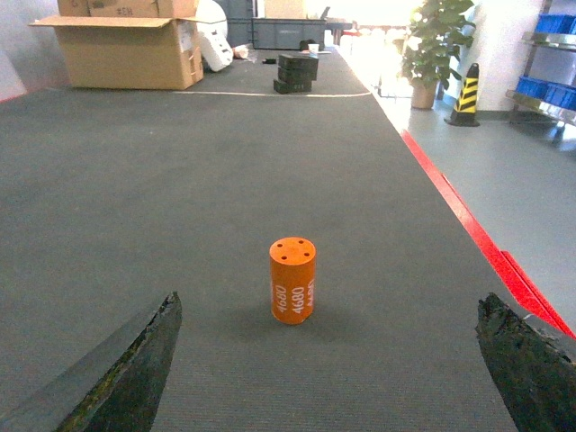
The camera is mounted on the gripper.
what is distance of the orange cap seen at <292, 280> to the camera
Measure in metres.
~0.34m.
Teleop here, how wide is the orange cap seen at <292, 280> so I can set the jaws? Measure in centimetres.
~4cm.
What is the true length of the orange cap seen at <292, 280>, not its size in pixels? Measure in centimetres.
~9cm.
